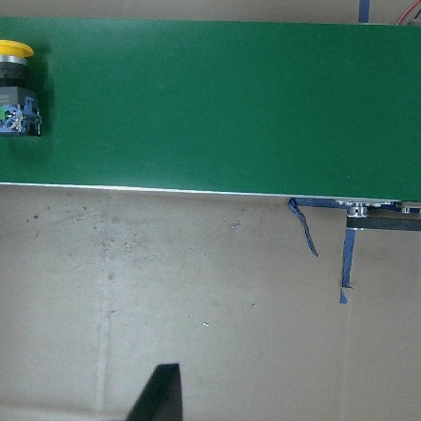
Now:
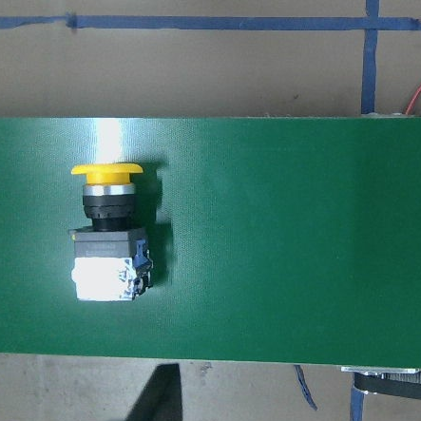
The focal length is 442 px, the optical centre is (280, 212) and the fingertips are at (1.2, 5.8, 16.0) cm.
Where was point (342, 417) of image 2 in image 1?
[337, 263]
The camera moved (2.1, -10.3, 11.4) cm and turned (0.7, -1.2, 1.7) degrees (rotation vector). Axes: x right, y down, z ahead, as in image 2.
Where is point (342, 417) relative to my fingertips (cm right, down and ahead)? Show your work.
Same point in image 1: (337, 263)
Lens distortion: small
Without the rotation = (337, 263) rotated by (-0.7, 1.2, -1.7) degrees = (348, 267)
Parallax in y = 267 - 417 = -150 px
Pixels from centre = 267 - 212 = 55 px
Depth = (focal length × move down - pixels from centre × move ahead) / parallax = (442 × (-10.3) - 55 × 11.4) / (-150) = (-4552.6 - 627) / (-150) = -5179.6 / (-150) = 34.5 cm
Right of the camera = (x - centre x) × depth / focal length = (342 - 280) × 34.5 / 442 = 4.8 cm
Down from the camera = (y - centre y) × depth / focal length = (417 - 212) × 34.5 / 442 = 16.0 cm
Offset = (right, down, depth) - fingertips = (4.8, 16.0, 34.5) - (1.2, 5.8, 16.0) = (3.6, 10.2, 18.5) cm
Between the fingers? no
